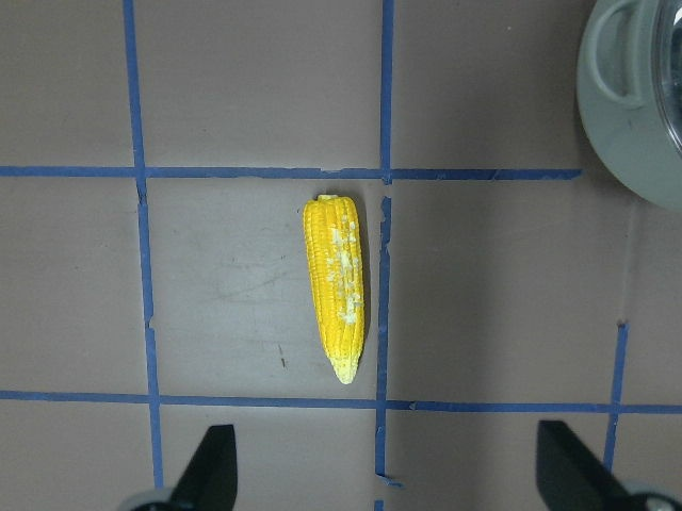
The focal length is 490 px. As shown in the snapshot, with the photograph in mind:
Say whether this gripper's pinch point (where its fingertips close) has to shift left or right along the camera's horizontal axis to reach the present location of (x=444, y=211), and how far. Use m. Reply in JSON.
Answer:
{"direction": "right", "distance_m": 0.084}

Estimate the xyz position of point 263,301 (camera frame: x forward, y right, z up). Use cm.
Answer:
(50.3, -8.4, -4.8)

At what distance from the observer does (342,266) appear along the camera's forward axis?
457mm

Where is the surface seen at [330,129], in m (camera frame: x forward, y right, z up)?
(0.468, -0.014, 0.119)

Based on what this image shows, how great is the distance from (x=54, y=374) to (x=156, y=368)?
111mm

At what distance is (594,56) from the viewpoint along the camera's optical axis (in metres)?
0.37

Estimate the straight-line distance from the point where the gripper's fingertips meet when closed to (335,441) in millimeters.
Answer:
396

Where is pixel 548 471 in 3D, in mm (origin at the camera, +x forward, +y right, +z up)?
(137, 56, -61)

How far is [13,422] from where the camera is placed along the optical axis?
1.762ft

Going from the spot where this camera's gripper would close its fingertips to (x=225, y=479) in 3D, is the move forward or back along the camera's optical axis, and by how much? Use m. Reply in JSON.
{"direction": "back", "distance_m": 0.027}

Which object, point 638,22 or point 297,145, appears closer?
point 638,22

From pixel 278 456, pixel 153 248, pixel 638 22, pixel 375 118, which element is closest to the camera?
pixel 638 22

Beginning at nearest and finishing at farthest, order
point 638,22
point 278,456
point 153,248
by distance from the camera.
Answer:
point 638,22
point 153,248
point 278,456

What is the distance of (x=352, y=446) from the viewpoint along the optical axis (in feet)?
1.74

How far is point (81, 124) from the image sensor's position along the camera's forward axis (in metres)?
0.47

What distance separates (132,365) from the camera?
0.52m

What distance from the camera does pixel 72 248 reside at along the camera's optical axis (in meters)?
0.50

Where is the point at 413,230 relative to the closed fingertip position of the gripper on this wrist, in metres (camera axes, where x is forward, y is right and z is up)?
(0.323, 0.055, 0.082)

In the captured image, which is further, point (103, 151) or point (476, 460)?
point (476, 460)

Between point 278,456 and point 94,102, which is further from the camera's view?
point 278,456

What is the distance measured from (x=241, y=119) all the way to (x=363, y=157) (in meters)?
0.12

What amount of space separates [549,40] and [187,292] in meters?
0.42

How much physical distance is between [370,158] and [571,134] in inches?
7.45

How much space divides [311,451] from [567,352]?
28.7 cm

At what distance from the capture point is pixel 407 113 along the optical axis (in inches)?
18.20

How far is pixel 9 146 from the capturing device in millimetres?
481

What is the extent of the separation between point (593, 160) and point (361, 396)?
327 millimetres
